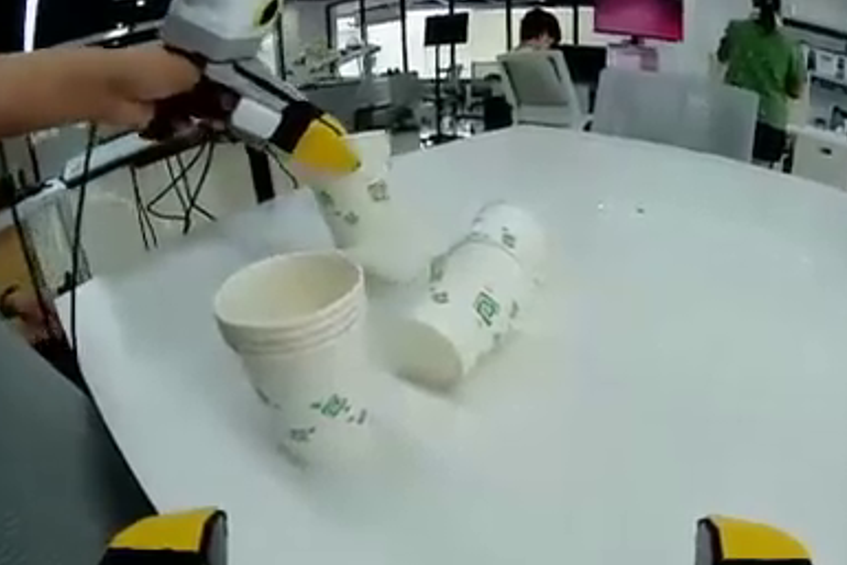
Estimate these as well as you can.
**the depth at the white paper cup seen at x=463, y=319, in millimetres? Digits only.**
273

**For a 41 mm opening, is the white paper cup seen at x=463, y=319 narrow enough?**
No.

